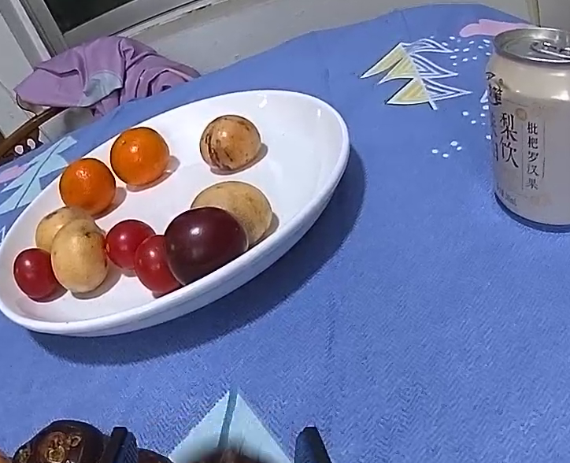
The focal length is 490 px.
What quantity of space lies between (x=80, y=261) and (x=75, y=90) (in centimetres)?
95.8

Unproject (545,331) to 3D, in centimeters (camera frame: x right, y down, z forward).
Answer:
(11.5, 3.8, 18.6)

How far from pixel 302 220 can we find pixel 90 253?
127 millimetres

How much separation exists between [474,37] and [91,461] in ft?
1.548

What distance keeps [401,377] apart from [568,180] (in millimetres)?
127

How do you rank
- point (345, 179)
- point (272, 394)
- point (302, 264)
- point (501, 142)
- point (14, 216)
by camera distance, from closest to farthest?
point (272, 394) < point (501, 142) < point (302, 264) < point (345, 179) < point (14, 216)

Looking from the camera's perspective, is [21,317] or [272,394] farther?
[21,317]

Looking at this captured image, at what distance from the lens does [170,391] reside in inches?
8.49

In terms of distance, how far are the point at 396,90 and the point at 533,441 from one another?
29.8 cm

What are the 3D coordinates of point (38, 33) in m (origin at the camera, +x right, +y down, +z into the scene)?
(-0.747, -0.671, 1.321)

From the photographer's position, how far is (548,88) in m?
0.188

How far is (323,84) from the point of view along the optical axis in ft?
1.457

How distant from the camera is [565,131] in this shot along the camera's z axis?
0.633 ft

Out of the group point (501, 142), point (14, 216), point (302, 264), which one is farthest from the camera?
point (14, 216)

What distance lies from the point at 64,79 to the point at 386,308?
1.097 m

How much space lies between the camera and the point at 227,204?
0.259 m

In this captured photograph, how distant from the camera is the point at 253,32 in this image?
4.235 feet

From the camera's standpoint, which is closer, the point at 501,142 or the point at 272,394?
the point at 272,394

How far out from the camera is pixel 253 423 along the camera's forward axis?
190mm

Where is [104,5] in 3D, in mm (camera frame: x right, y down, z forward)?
(-533, -739, 1346)

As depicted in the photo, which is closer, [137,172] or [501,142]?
[501,142]

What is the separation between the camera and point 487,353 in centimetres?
18.7

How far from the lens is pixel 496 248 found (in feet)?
0.762
